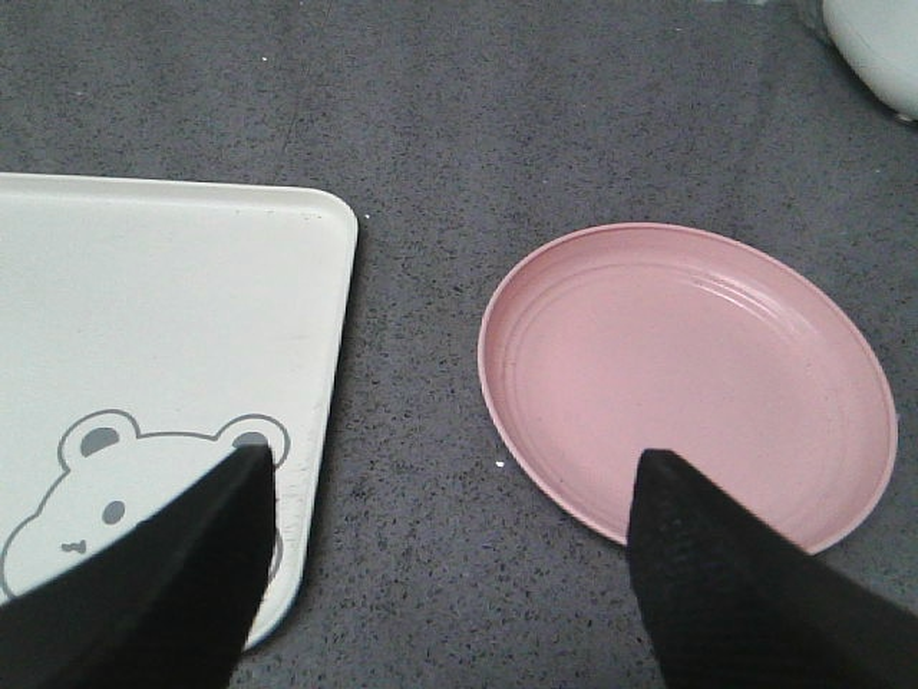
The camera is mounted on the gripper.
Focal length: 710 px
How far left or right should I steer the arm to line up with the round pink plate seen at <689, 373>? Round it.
right by 12 centimeters

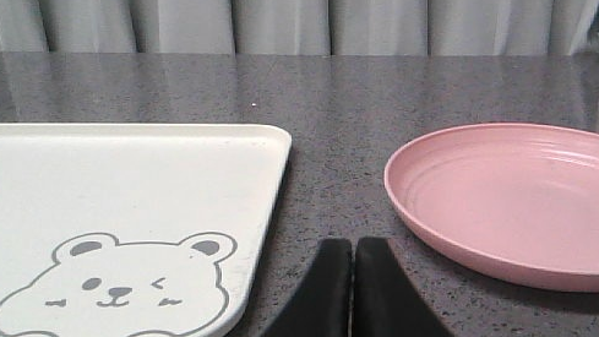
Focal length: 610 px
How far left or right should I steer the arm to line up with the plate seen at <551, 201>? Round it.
right by 13 centimeters

